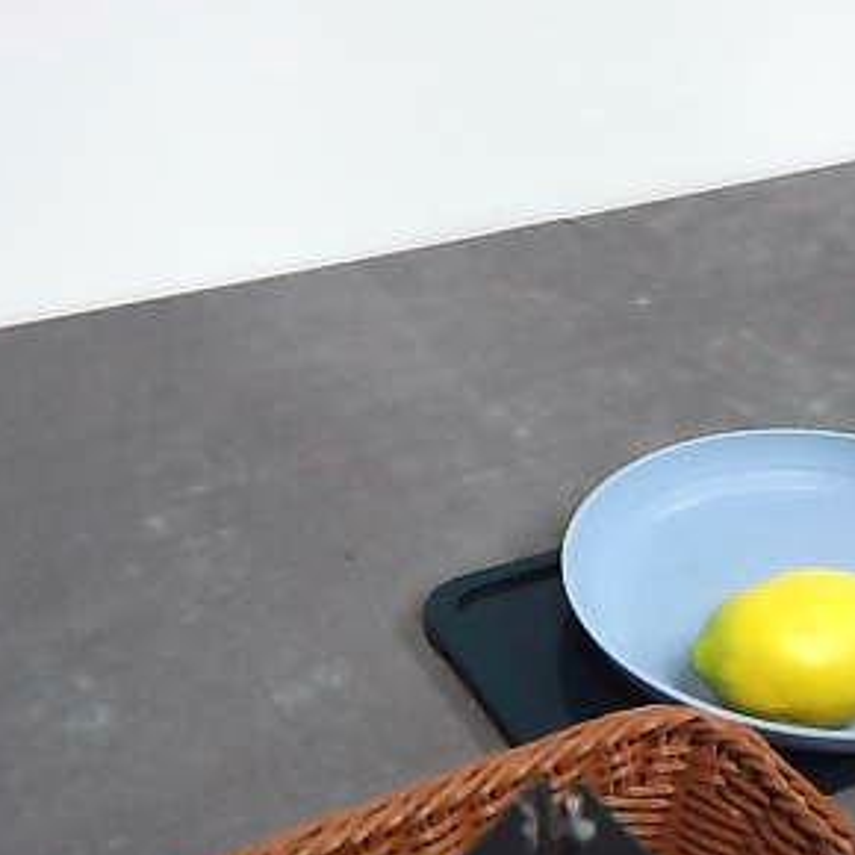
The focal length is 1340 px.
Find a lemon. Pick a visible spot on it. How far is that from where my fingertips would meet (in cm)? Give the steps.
Where the fingertips would meet: pixel (555, 829), depth ≈ 13.3 cm
Lemon: pixel (818, 644), depth ≈ 47.4 cm
Forward = object depth - fingertip depth = 47.4 - 13.3 = 34.1 cm
Right of the fingertips ≈ 9.3 cm
Down from the fingertips ≈ 0.3 cm
Straight-line distance = √(forward² + right² + down²) = √(34.1² + 9.3² + 0.3²) = 35.3 cm
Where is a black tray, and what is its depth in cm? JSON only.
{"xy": [496, 623], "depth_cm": 54.6}
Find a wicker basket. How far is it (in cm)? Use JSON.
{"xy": [706, 794], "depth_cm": 40.8}
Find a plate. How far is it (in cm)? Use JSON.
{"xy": [706, 514], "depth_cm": 60.8}
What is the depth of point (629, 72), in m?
0.866
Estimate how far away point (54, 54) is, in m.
0.689
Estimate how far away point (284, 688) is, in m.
0.515
